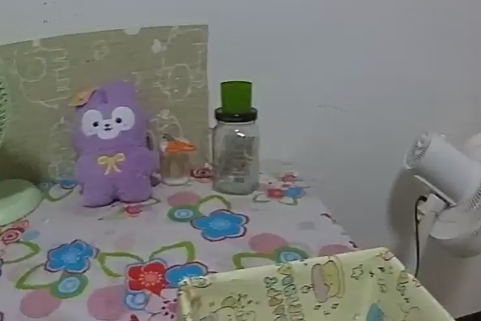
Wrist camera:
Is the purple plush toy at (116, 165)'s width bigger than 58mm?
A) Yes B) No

A) Yes

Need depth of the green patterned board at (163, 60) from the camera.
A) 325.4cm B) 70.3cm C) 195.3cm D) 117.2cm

B) 70.3cm

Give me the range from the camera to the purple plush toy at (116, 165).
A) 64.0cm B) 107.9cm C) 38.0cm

A) 64.0cm

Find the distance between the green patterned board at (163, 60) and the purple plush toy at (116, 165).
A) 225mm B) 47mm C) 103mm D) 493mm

A) 225mm

